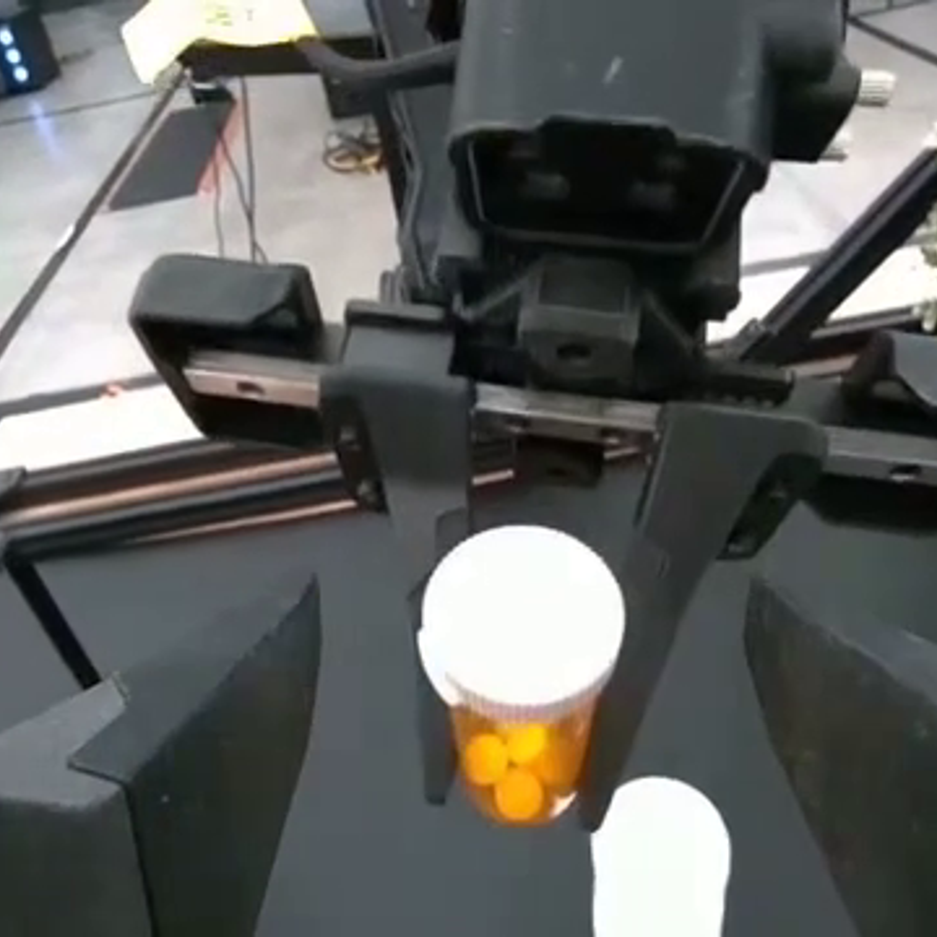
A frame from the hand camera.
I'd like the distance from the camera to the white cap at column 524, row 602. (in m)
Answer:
Maybe 0.110 metres.
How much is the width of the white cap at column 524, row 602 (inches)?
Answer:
It measures about 1.0 inches.
